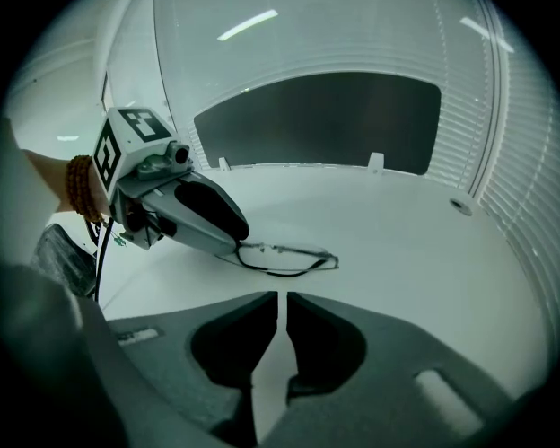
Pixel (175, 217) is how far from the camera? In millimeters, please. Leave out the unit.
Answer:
100
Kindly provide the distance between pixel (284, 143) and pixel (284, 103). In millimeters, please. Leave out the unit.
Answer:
112
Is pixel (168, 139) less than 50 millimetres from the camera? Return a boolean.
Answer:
False
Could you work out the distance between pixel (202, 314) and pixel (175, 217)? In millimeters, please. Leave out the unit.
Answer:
81
